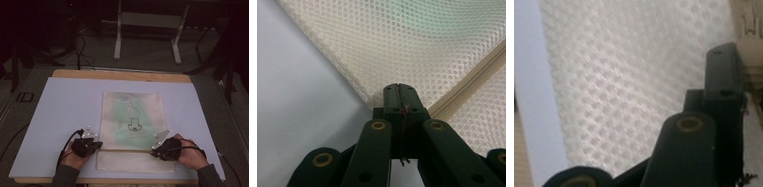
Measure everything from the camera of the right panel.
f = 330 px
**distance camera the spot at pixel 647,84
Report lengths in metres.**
approximately 0.138 metres

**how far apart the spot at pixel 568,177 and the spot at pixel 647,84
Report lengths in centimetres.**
approximately 7.5 centimetres

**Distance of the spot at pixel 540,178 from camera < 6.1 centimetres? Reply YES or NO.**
NO

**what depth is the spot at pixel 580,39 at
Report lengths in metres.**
approximately 0.146 metres

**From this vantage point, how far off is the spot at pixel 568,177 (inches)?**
approximately 2.6 inches

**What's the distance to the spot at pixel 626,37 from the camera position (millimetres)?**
approximately 141 millimetres

